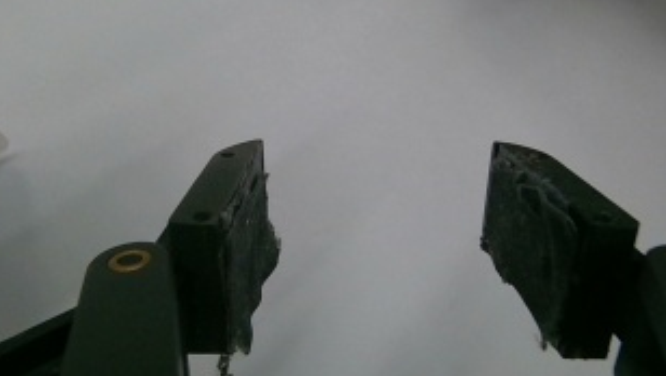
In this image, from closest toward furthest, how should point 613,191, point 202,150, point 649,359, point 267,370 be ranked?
point 649,359, point 267,370, point 202,150, point 613,191

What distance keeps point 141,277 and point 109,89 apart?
0.403ft

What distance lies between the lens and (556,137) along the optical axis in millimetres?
214

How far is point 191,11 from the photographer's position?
0.625 ft

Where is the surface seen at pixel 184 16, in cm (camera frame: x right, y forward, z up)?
(-6.1, 18.9, 7.0)

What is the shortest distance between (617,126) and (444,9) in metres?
0.103

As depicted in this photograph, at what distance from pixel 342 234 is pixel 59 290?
8.9 cm

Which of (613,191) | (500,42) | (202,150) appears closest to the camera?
(202,150)

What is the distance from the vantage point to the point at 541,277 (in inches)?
3.20

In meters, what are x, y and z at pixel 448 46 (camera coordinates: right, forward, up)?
(0.055, 0.221, 0.068)

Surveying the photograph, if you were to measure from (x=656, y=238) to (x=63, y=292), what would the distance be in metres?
0.229

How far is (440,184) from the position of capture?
0.610 feet

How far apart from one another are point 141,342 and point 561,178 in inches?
2.83

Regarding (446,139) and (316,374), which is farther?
(446,139)

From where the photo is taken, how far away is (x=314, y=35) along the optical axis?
20.2cm

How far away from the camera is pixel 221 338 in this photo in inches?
3.01

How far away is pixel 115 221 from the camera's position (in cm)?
14.7

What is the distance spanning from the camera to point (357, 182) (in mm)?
177

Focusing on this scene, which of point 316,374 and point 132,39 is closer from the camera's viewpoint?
point 316,374

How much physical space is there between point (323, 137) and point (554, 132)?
0.112 m

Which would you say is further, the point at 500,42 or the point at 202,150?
the point at 500,42

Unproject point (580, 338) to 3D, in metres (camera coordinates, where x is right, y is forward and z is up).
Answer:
(0.040, 0.077, -0.024)

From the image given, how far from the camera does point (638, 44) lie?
0.264 metres
